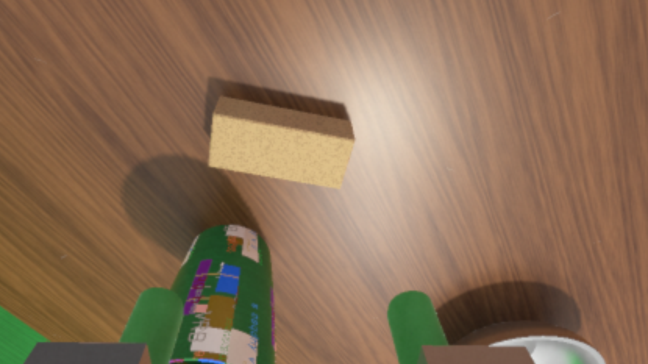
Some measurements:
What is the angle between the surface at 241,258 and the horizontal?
approximately 84°

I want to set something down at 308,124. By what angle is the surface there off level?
approximately 89°

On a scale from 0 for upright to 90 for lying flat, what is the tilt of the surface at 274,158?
approximately 90°

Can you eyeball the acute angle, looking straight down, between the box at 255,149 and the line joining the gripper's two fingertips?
approximately 10°

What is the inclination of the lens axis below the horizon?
approximately 57°

